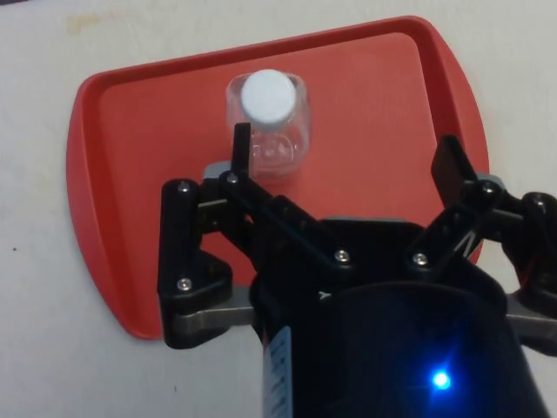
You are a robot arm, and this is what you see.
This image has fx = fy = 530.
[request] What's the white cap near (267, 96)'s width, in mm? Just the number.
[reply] 32
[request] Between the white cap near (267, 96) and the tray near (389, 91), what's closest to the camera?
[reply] white cap
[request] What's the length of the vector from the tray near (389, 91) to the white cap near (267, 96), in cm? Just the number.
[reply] 26
